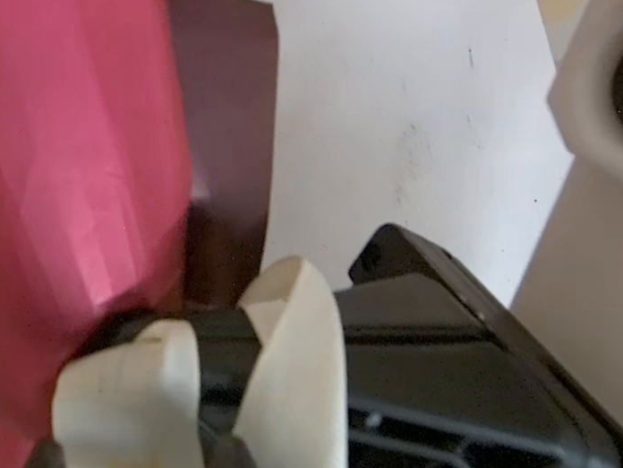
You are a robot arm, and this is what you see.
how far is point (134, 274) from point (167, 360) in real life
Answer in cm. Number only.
1.4
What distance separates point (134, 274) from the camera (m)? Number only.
0.100
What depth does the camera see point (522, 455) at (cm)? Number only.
12.6
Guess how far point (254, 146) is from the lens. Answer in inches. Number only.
5.0
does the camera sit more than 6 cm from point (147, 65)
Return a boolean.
true
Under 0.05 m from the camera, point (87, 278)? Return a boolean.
false
